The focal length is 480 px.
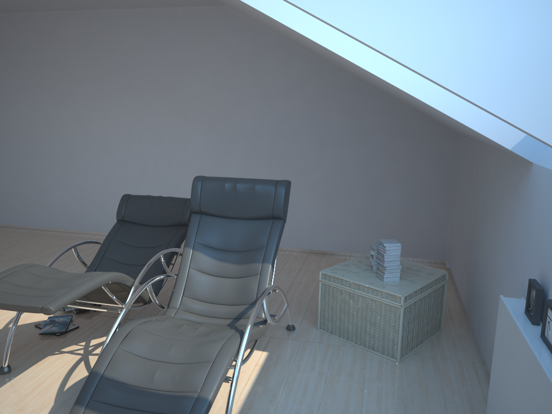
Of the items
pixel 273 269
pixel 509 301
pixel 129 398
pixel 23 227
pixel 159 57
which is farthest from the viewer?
pixel 23 227

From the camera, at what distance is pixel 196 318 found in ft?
10.5

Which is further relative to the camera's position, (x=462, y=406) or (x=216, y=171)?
(x=216, y=171)

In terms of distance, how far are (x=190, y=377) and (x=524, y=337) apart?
155cm

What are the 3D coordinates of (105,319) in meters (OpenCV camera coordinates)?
(-1.43, 0.95, 4.03)

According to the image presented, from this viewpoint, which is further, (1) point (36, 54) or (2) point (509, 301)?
(1) point (36, 54)

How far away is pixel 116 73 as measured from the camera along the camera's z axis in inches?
241

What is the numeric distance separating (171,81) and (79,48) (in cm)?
133

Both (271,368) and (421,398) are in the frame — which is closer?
(421,398)

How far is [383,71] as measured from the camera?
104 inches

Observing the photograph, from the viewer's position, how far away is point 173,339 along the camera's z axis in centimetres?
262

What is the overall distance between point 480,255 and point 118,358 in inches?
110

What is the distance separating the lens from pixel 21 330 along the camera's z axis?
12.5 ft

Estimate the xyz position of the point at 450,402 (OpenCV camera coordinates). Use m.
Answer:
(1.08, 1.21, 2.96)

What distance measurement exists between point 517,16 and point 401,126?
4303 millimetres

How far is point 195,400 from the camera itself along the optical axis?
222cm

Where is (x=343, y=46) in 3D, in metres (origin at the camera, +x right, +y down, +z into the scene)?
(0.37, -0.90, 2.67)

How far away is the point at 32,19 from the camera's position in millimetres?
6229

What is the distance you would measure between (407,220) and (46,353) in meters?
3.98

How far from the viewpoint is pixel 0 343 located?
11.8 feet

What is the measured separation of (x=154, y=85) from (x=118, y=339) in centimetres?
417

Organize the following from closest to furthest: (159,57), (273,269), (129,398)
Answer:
1. (129,398)
2. (273,269)
3. (159,57)

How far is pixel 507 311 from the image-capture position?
2413mm
